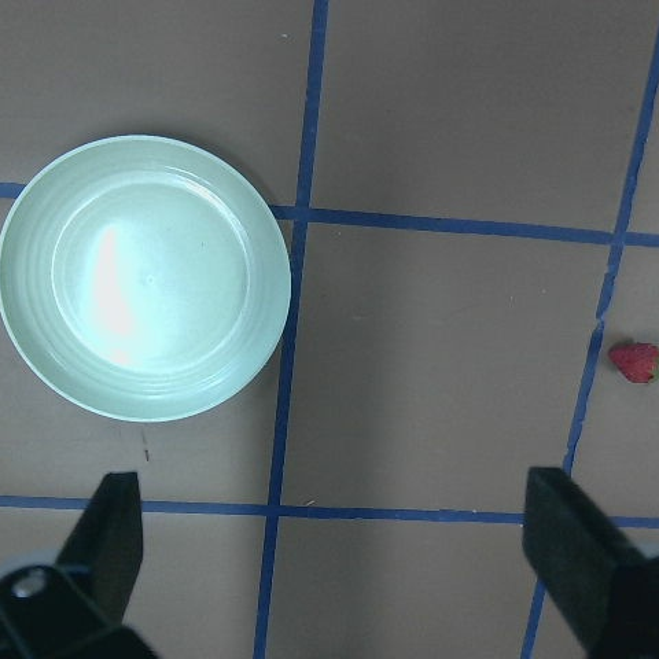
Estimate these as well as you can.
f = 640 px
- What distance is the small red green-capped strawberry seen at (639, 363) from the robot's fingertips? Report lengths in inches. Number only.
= 16.1
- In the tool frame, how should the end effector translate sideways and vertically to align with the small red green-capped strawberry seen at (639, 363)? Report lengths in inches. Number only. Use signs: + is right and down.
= [9.7, 2.1]
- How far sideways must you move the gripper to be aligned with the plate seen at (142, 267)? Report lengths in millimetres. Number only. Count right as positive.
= -120
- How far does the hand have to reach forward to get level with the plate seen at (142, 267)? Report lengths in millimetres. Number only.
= 303
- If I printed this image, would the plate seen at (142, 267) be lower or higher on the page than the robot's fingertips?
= higher
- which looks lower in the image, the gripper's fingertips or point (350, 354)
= the gripper's fingertips
